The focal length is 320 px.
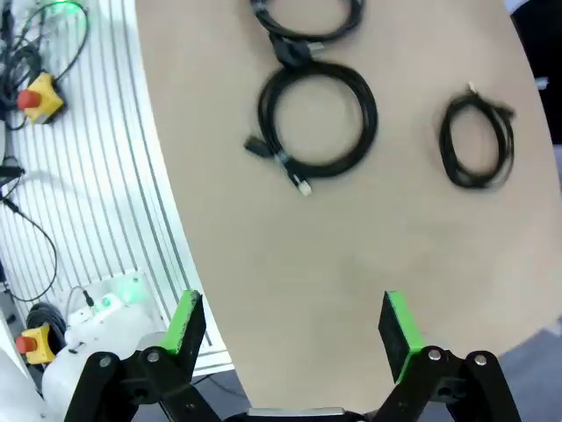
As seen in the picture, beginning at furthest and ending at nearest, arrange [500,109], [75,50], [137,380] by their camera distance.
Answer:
[75,50], [500,109], [137,380]

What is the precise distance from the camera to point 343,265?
15.80 inches

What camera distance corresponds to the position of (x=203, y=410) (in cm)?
6.9

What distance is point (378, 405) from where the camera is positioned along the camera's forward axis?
42.9 cm

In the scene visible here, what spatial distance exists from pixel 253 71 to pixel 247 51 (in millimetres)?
31

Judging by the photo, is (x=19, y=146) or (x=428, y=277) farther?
(x=19, y=146)

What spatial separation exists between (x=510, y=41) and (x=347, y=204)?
1.326 ft

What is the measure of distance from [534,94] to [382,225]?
14.12 inches

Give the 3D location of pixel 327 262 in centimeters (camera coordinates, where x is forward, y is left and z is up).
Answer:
(40.1, -5.8, -5.1)

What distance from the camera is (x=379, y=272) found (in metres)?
0.403

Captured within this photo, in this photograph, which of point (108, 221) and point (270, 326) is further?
point (108, 221)

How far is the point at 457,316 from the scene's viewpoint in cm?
41.1

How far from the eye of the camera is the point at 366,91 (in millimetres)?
361

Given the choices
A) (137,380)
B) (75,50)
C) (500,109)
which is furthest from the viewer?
(75,50)

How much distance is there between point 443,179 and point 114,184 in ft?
1.814

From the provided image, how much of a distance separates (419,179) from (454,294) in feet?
0.582

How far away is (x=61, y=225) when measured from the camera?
54.7 cm

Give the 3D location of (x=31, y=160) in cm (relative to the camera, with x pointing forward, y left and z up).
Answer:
(53.2, 55.3, 13.6)

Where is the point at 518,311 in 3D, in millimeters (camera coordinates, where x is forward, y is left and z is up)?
(411, -399, -150)

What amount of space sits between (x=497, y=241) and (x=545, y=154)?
0.180m

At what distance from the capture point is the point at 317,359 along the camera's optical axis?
417 millimetres

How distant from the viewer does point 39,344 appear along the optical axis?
50.5cm
